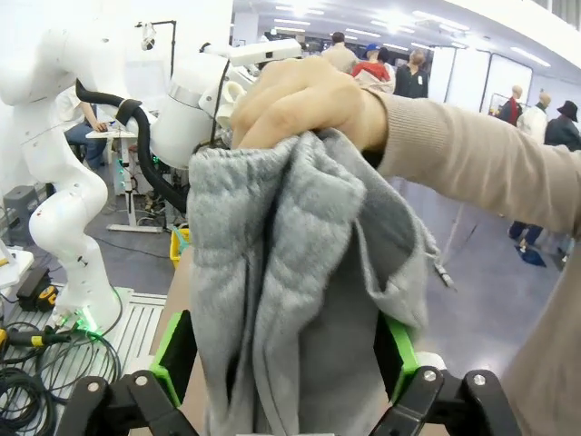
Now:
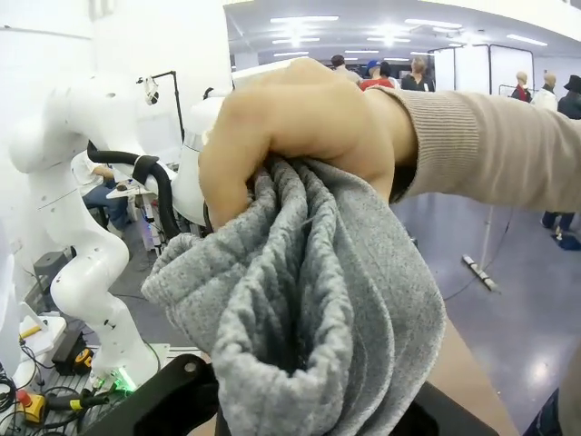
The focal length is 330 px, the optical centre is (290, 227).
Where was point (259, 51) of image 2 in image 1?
[260, 13]
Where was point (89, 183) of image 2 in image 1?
[70, 121]
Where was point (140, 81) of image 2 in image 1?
[139, 25]
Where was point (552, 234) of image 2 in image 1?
[516, 245]
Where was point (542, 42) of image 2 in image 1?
[545, 62]
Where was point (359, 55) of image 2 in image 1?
[359, 36]
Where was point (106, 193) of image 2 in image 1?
[86, 132]
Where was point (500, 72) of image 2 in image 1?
[497, 81]
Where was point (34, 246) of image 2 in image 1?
[7, 178]
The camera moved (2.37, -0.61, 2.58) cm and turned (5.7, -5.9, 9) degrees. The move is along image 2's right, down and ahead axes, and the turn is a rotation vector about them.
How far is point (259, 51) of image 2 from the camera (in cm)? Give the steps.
Match in image 1: (260, 13)
Lens distortion: too large to triangulate
Depth ≈ 538.8 cm
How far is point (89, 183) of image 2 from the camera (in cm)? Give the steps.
Match in image 1: (70, 121)
Lens distortion: too large to triangulate
Depth ≈ 249.1 cm
